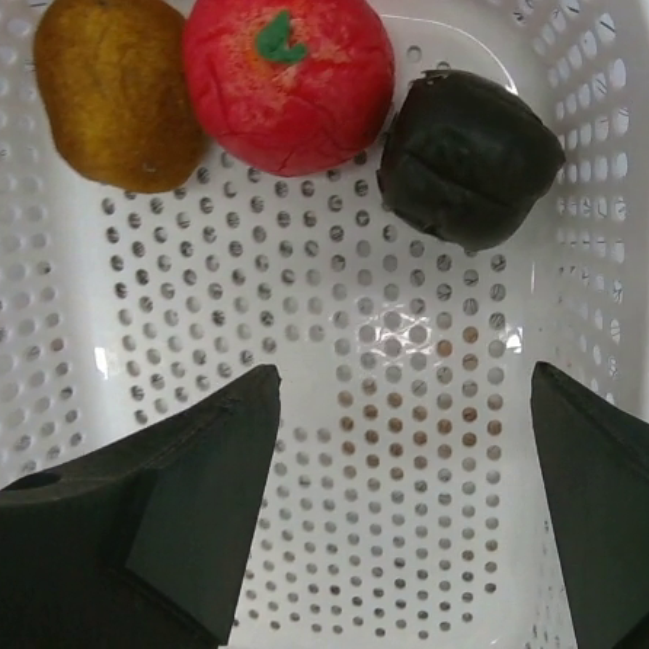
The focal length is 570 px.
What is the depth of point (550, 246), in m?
0.22
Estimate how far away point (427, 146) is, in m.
0.17
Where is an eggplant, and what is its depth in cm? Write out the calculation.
Location: (469, 162)
Edges: (391, 125), (541, 197)
Span in the image = √((541 − 391)² + (197 − 125)²) = 166 px
Actual span ≈ 5.1 cm
Distance from the camera = focal length × actual span / span in the image = 570 × 5.1 / 166 = 17.5 cm
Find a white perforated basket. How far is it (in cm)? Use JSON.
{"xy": [104, 306], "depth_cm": 24.6}
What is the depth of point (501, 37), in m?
0.20
